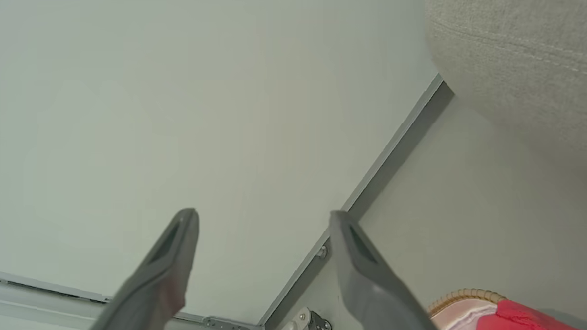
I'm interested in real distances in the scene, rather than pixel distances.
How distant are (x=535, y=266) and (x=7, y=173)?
89.3 centimetres

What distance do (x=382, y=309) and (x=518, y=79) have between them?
241 mm

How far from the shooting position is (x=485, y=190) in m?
0.585

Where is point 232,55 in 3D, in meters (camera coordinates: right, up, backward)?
(-0.106, 0.190, -0.584)

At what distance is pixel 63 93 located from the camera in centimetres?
53.7

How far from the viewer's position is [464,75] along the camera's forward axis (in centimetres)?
32.1

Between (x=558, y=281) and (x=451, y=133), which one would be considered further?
(x=451, y=133)

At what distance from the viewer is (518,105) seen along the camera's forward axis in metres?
0.270

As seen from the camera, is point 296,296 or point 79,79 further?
point 296,296

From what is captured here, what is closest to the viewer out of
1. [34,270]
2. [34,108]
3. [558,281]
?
[558,281]

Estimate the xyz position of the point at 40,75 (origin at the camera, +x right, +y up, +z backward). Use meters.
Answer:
(-0.425, 0.154, -0.514)

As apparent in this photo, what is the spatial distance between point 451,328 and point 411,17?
1.656 feet

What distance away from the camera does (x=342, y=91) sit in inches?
25.88

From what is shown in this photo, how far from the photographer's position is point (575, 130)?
0.747 ft

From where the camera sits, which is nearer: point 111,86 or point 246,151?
point 111,86

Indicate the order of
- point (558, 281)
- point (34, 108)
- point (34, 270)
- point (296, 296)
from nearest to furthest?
1. point (558, 281)
2. point (34, 108)
3. point (34, 270)
4. point (296, 296)

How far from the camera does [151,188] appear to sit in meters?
0.660

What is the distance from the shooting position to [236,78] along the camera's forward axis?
603 millimetres

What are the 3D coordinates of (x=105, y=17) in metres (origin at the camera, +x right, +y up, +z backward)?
(-0.299, 0.236, -0.508)

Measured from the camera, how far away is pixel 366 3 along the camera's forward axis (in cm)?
59.6

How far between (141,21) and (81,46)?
10.7cm

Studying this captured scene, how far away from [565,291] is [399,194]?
1.150 feet

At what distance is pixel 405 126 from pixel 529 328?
480 mm
